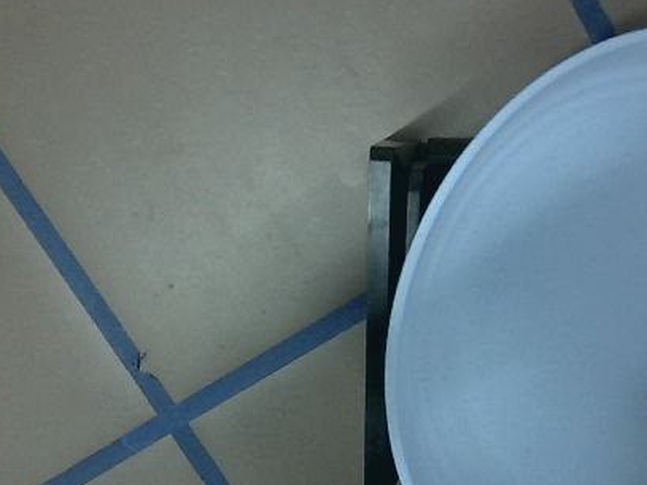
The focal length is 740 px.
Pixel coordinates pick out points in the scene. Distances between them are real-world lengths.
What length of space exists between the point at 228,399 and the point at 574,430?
0.480 feet

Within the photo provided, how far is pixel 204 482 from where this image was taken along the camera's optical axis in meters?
0.336

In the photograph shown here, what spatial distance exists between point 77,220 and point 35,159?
3.0 centimetres

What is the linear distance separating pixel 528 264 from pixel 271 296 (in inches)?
4.31

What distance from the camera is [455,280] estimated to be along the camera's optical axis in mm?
264

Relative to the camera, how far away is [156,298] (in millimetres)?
325

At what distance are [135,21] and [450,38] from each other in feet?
0.406

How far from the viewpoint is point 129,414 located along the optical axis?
335 millimetres

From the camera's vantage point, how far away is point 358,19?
11.37 inches

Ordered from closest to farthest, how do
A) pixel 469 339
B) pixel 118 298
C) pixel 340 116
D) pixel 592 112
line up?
1. pixel 592 112
2. pixel 469 339
3. pixel 340 116
4. pixel 118 298

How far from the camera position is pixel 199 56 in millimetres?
301

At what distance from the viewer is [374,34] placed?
28.9cm

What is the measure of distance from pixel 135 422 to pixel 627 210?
0.226m

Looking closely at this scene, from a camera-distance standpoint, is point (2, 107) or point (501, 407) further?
point (2, 107)

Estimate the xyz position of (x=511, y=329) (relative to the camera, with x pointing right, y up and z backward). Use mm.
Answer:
(71, -33, -278)

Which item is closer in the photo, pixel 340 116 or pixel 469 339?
pixel 469 339

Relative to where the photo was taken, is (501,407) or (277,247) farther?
(277,247)

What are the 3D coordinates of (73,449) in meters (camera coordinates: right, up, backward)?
(-0.112, -0.094, -0.343)

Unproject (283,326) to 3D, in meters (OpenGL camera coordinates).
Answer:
(-0.017, -0.036, -0.319)

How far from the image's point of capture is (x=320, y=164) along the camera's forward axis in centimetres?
30.3

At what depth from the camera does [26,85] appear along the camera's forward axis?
1.028 ft

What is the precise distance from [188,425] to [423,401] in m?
0.120

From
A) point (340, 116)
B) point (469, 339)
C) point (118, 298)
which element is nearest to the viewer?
point (469, 339)
